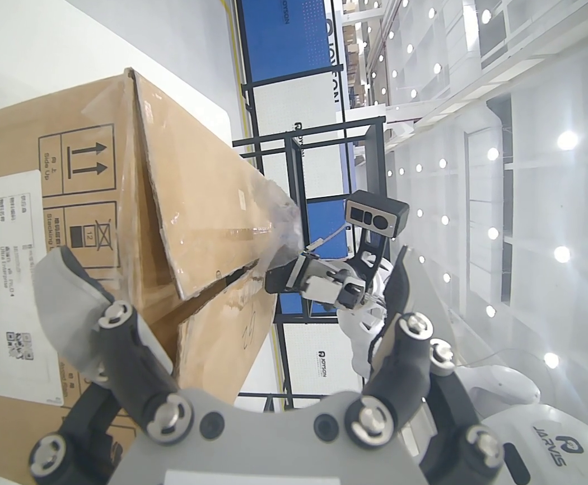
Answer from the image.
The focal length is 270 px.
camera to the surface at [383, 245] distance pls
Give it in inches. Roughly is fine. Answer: 14in.
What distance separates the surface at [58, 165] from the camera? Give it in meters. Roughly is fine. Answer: 0.12m.
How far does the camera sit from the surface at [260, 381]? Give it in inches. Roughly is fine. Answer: 109in.
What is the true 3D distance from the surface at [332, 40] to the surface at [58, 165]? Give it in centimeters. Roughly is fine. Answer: 349cm.
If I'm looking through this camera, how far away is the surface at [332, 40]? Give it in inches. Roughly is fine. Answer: 111in.
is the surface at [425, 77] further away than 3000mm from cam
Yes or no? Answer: Yes.
